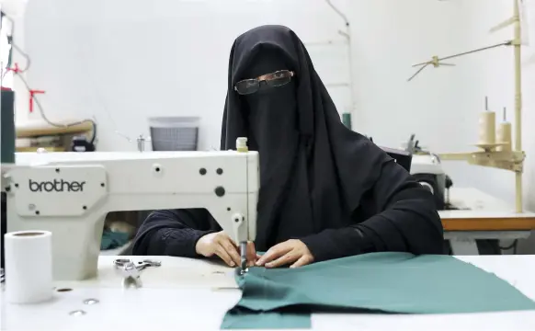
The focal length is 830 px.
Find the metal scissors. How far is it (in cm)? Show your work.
Pixel: (139, 266)
Edges: (113, 263), (161, 264)
Apparent span = sqrt((161 - 113)^2 + (264 - 263)^2) = 48 px
True span ≈ 9.4 cm
Distance from the camera = focal length * true span / apparent span = 830 * 9.4 / 48 = 162.5 cm
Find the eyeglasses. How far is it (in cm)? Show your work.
Pixel: (266, 78)
Edges: (234, 89), (294, 74)
Apparent span = sqrt((294 - 234)^2 + (89 - 74)^2) = 62 px
True span ≈ 13.7 cm
Distance from the camera = focal length * true span / apparent span = 830 * 13.7 / 62 = 183.4 cm
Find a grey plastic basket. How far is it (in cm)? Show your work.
Pixel: (174, 133)
Edges: (151, 132), (198, 133)
Apparent span = sqrt((198 - 151)^2 + (133 - 132)^2) = 47 px
True span ≈ 21.6 cm
Distance from the camera = focal length * true span / apparent span = 830 * 21.6 / 47 = 381.4 cm
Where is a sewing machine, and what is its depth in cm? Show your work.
Pixel: (126, 188)
Edges: (8, 207), (258, 183)
Apparent span = sqrt((258 - 8)^2 + (207 - 183)^2) = 251 px
True span ≈ 46.9 cm
Distance from the camera = focal length * true span / apparent span = 830 * 46.9 / 251 = 155.1 cm
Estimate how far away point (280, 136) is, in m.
1.888
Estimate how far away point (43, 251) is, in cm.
140.9
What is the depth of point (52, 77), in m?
3.952
